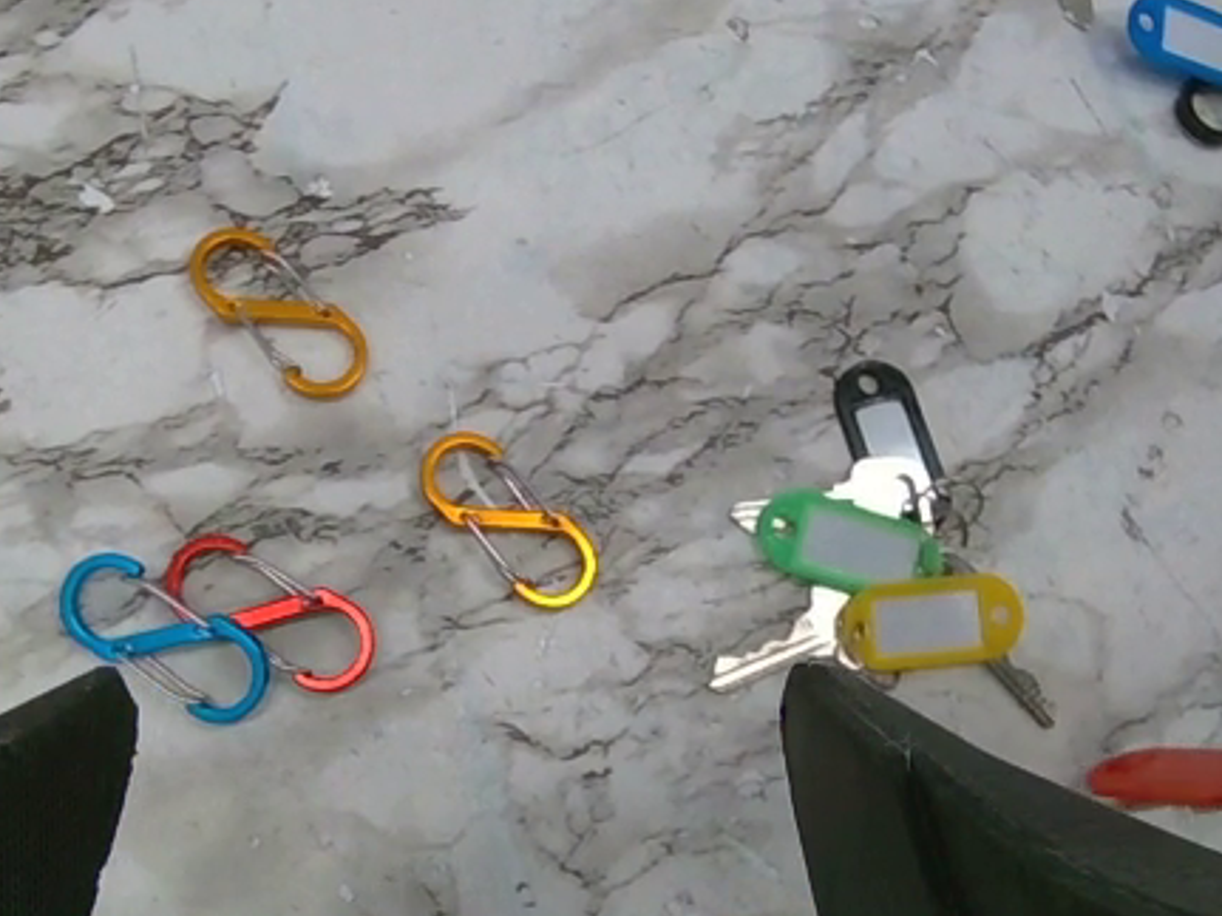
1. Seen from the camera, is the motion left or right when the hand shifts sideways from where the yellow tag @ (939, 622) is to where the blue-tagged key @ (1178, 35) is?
right
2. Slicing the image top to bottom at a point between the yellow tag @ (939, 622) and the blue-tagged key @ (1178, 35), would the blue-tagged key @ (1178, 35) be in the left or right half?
right
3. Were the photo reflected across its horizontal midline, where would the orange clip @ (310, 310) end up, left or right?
left
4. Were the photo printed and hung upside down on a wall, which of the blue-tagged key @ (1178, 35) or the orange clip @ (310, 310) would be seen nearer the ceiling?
the orange clip
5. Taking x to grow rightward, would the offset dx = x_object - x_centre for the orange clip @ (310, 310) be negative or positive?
negative
